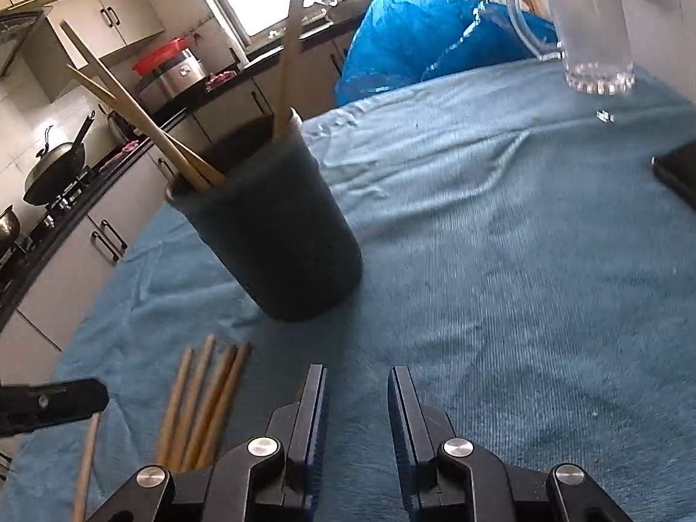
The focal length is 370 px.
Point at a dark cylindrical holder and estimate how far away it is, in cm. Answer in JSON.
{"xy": [276, 226], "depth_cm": 17.2}
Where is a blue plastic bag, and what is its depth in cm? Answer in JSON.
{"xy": [416, 36], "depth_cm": 59.6}
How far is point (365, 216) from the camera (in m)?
0.265
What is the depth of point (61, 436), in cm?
23.4
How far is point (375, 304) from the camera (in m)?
0.202
